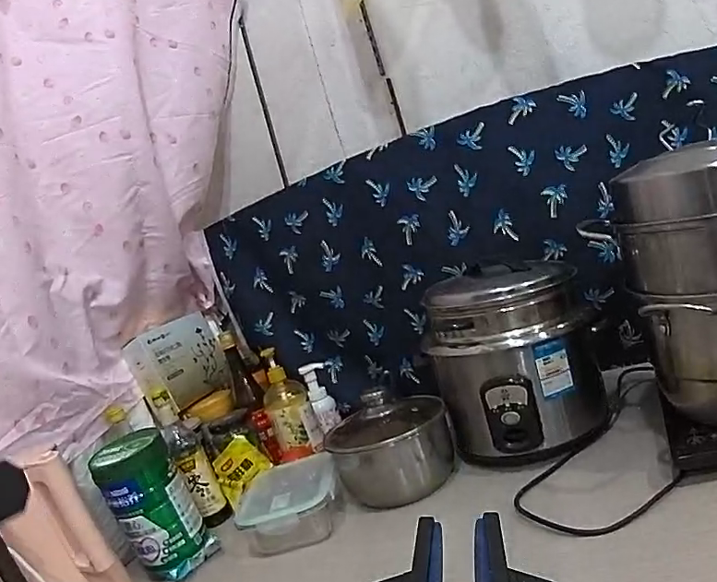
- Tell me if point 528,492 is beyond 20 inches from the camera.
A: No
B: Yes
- B
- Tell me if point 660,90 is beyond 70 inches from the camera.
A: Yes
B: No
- B
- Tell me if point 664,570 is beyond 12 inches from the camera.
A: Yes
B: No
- A
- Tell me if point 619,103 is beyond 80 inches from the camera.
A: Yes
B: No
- B
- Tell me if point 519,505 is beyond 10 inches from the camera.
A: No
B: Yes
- B
